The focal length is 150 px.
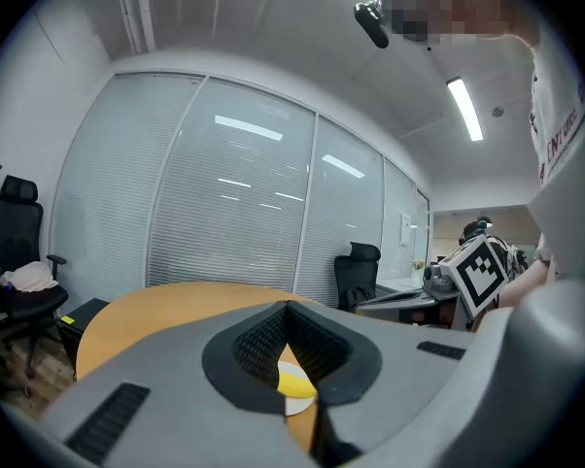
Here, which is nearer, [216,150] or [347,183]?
[216,150]

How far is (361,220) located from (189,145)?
64.17 inches

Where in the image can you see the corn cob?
(295,382)

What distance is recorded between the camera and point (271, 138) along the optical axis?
1031mm

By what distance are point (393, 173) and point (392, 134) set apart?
783 millimetres

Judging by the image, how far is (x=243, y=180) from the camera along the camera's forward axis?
0.953 metres

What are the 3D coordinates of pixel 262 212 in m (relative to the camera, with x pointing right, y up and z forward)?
(-0.209, 0.155, 1.015)

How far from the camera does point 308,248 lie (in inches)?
45.62

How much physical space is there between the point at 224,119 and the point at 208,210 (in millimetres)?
712

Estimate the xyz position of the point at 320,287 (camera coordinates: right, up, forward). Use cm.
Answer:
(23.8, -46.3, 121.0)

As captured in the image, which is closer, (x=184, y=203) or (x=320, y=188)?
(x=184, y=203)

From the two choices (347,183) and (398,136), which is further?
(398,136)

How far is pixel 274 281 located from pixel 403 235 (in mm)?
1940

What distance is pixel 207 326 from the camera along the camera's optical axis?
0.228ft

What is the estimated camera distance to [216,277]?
88.5cm

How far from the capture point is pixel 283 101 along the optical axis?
1070 mm

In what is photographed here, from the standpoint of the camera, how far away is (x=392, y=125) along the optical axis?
1.851m

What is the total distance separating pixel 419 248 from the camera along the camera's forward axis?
2.176 m
